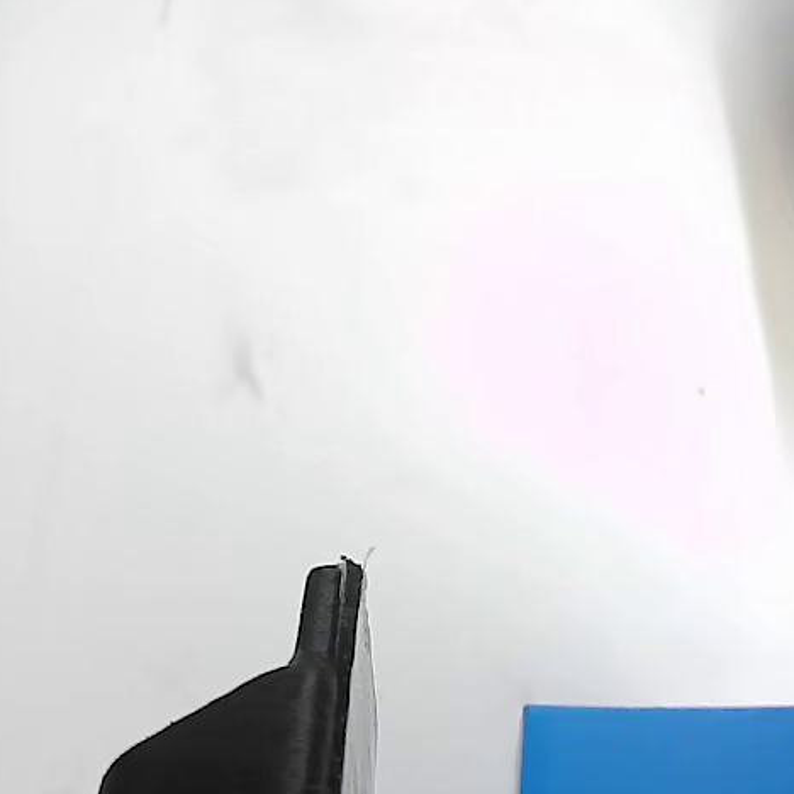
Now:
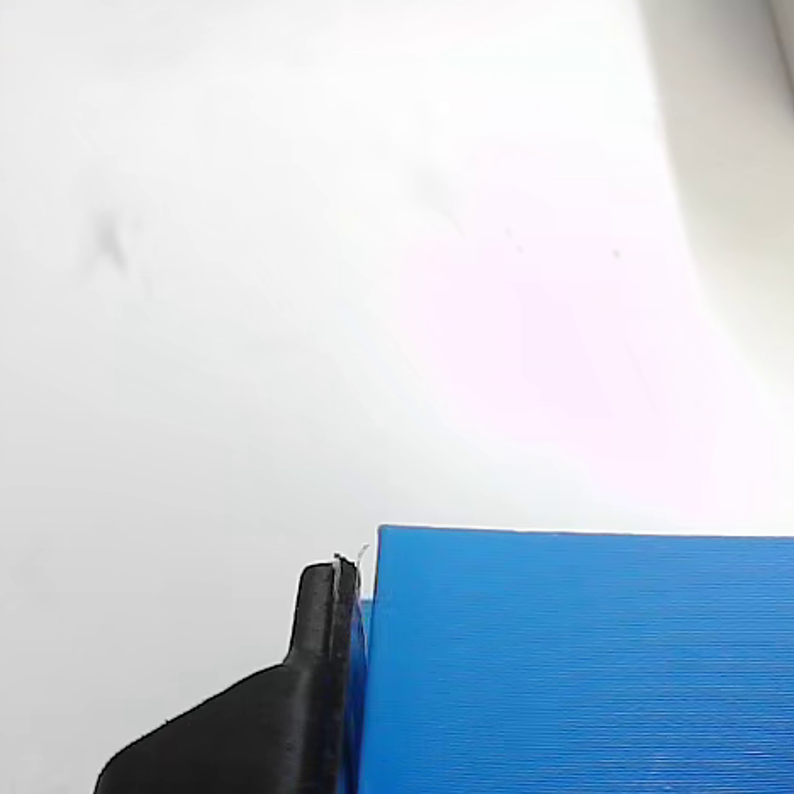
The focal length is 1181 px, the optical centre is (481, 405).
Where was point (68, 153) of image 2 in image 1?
[199, 271]
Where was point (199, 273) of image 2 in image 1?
[331, 405]
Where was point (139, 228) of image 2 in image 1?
[272, 355]
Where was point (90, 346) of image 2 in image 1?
[228, 468]
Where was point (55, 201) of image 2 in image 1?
[188, 319]
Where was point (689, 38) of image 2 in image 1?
[781, 192]
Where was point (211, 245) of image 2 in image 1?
[341, 378]
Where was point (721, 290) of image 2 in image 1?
out of view
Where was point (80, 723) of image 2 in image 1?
out of view
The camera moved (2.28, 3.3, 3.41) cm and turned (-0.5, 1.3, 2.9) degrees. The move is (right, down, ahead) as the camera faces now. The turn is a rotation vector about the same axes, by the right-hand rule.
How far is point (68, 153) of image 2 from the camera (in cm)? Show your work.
Same point in image 1: (199, 271)
Lens distortion: too large to triangulate
Depth ≈ 30.9 cm
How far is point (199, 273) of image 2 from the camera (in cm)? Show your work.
Same point in image 1: (331, 405)
Lens distortion: too large to triangulate
Depth ≈ 29.1 cm
